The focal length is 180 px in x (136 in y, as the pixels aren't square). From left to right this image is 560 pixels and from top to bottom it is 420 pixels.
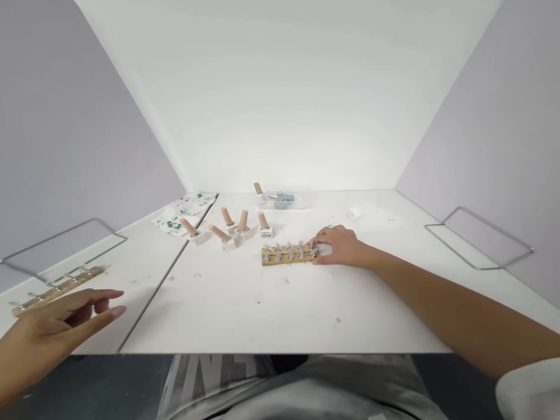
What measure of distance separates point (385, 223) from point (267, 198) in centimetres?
33.4

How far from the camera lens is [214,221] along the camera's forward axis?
19.29 inches

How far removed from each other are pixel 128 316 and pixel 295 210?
413 millimetres

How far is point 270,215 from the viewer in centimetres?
49.6

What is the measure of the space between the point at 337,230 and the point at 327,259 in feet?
0.301

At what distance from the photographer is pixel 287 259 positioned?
35.8cm

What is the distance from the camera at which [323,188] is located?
60.0 centimetres

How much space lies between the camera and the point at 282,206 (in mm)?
505

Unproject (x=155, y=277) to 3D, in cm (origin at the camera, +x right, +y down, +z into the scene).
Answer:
(-22.9, 16.6, 34.1)

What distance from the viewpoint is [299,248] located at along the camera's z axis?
36.3 cm

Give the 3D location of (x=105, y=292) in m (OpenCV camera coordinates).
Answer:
(-0.227, 0.142, 0.241)

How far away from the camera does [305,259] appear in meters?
0.358

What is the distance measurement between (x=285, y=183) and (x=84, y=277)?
532mm

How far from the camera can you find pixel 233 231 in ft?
1.394

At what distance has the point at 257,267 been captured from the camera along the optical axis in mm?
352

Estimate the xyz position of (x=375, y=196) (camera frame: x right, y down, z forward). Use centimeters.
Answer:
(29.3, -5.6, 56.3)
